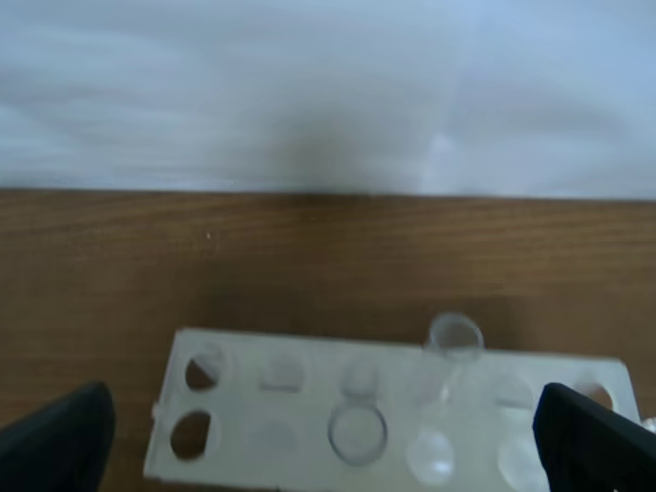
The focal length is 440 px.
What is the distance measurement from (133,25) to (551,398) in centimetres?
23.7

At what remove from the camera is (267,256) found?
0.304 metres

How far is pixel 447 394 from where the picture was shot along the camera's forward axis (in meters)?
0.170

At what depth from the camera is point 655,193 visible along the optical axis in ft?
1.047

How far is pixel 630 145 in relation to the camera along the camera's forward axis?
0.279 metres

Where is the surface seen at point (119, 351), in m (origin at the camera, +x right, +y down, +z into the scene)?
(-0.129, 0.066, 0.271)

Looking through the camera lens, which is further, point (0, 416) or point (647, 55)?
point (0, 416)

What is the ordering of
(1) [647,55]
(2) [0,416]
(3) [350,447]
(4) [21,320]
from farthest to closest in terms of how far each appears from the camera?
(4) [21,320] > (2) [0,416] > (1) [647,55] > (3) [350,447]

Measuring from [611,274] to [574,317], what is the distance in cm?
4.5

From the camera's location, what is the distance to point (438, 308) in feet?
0.933

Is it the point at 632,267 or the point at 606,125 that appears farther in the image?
the point at 632,267

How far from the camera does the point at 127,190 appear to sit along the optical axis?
333 mm

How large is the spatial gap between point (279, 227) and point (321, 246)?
0.034 m

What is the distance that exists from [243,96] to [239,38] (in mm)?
37

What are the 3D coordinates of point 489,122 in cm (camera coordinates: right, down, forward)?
(9.7, -7.4, 26.6)

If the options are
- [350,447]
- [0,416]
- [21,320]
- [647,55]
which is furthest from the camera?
[21,320]

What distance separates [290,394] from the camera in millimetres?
171

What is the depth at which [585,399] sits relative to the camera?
0.284 ft

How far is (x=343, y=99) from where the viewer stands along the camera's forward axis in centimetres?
25.4

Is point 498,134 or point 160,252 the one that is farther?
point 160,252

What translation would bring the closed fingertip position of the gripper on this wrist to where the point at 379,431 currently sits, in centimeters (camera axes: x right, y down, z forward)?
(2.0, 3.3, 6.9)

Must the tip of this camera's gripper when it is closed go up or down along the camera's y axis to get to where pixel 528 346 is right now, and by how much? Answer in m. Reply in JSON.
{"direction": "down", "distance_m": 0.026}

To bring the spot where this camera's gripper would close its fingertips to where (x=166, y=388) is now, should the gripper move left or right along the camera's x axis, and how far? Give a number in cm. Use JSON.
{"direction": "left", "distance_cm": 6.3}

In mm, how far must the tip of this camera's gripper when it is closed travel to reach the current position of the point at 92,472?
49

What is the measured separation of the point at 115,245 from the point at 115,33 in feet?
0.474

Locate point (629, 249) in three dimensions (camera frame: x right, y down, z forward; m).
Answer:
(0.208, 0.002, 0.305)

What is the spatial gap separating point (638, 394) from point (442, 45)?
8.94 inches
